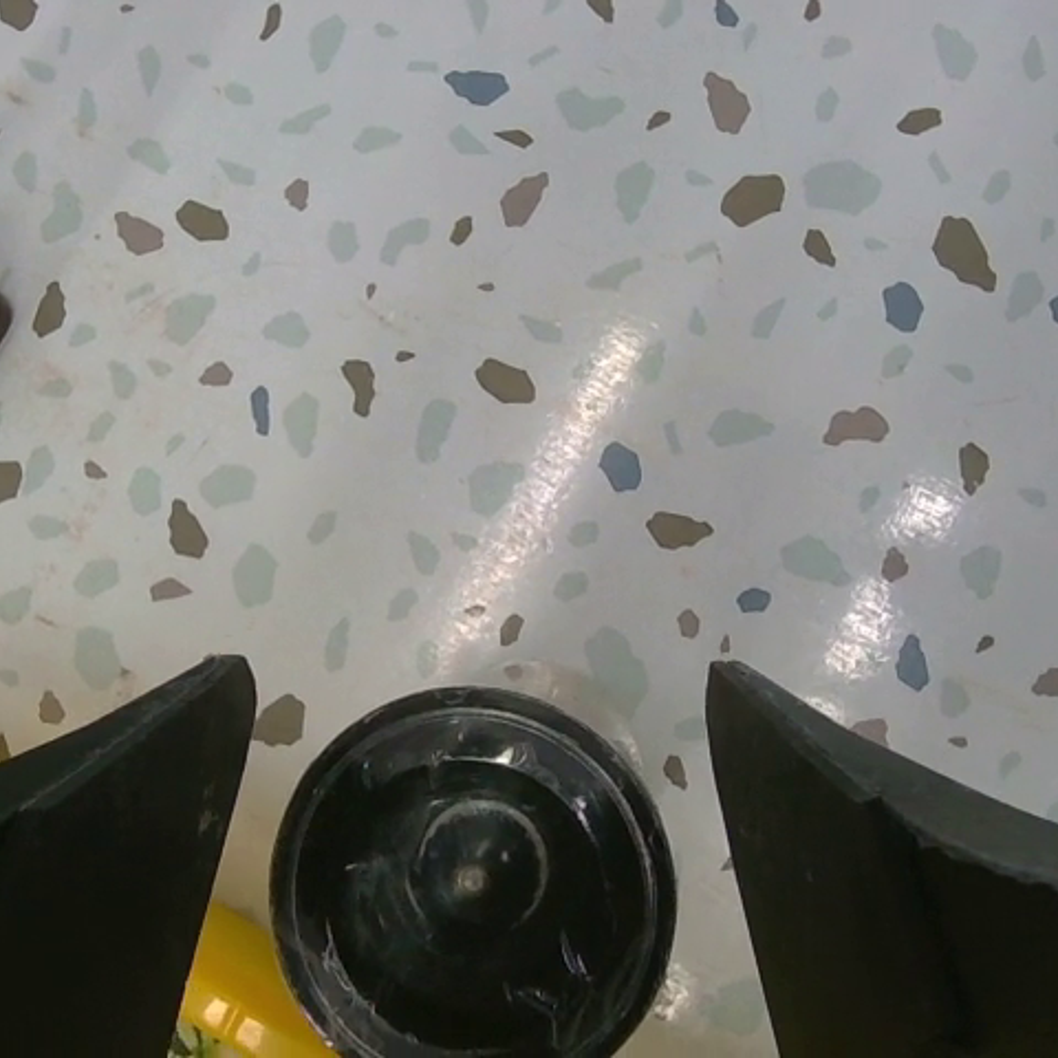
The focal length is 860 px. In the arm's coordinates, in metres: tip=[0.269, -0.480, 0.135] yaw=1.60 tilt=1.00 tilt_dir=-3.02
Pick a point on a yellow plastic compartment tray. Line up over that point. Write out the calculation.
Yellow plastic compartment tray: pixel (239, 1001)
Spot straight below the gripper: (478, 677)
Offset right in the picture ≈ -0.066 m
Offset up in the picture ≈ -0.077 m
Picture right, in the arm's axes = (cos(yaw), sin(yaw)) = (cos(1.60), sin(1.60)) = (-0.029, 1.000)
Picture up, in the arm's axes = (-sin(yaw), cos(yaw)) = (-1.000, -0.029)
Move = offset right × picture right + offset up × picture up = -0.066 × (-0.029, 1.000) + (-0.077) × (-1.000, -0.029) = (0.079, -0.064) m
Target = tip + move = (0.269, -0.480) + (0.079, -0.064) = (0.348, -0.544) m
Length of the move = √(0.079² + (-0.064)²) = 0.102 m
Lined up before moving (within 0.02 m)? 0.102 ≥ 0.02, so no
